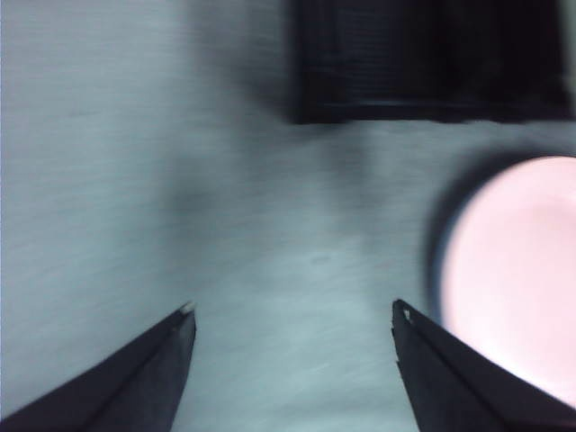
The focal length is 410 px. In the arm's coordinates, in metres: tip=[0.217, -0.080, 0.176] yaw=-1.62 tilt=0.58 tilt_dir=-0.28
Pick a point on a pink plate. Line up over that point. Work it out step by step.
Pink plate: at (513, 271)
Spot straight below the gripper: (262, 308)
Error right in the image ≈ 0.181 m
Error up in the image ≈ 0.026 m
Image right, in the arm's axes = (cos(yaw), sin(yaw)) = (cos(-1.62), sin(-1.62)) = (-0.049, -0.999)
Image up, in the arm's axes = (-sin(yaw), cos(yaw)) = (0.999, -0.049)
Move = error right × image right + error up × image up = 0.181 × (-0.049, -0.999) + 0.026 × (0.999, -0.049) = (0.017, -0.182) m
New position = tip + move = (0.217, -0.080) + (0.017, -0.182) = (0.234, -0.262) m
Distance to move = √(0.017² + (-0.182)²) = 0.183 m
Lined up before moving (within 0.02 m)? 0.183 ≥ 0.02, so no
